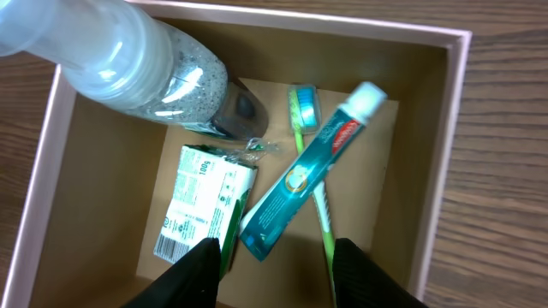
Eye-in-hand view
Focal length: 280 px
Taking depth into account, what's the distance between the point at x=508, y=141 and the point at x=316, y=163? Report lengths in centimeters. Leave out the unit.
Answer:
13.3
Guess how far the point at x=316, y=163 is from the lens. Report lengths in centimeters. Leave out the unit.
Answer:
18.5
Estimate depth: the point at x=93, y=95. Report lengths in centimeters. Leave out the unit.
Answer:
10.9
